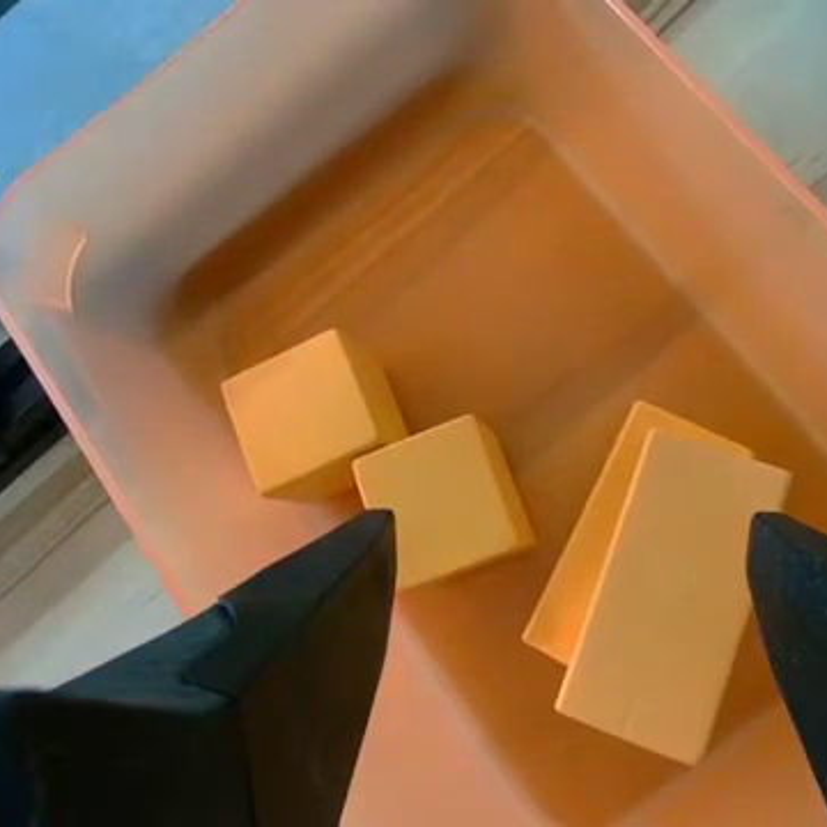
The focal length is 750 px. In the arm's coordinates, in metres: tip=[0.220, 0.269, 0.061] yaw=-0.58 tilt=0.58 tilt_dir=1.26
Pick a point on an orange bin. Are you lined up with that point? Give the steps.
Orange bin: at (33, 256)
Going straight down, the gripper lands at: (604, 556)
Error right in the image ~ -0.117 m
Error up in the image ~ 0.063 m
Image right, in the arm's axes = (cos(yaw), sin(yaw)) = (cos(-0.58), sin(-0.58)) = (0.836, -0.548)
Image up, in the arm's axes = (-sin(yaw), cos(yaw)) = (0.548, 0.836)
Move = error right * image right + error up * image up = -0.117 * (0.836, -0.548) + 0.063 * (0.548, 0.836) = (-0.063, 0.117) m
New position = tip + move = (0.220, 0.269) + (-0.063, 0.117) = (0.157, 0.386) m
Distance to move = sqrt((-0.063)**2 + 0.117**2) = 0.133 m
Lined up (within 0.02 m)? 0.133 >= 0.02, so no
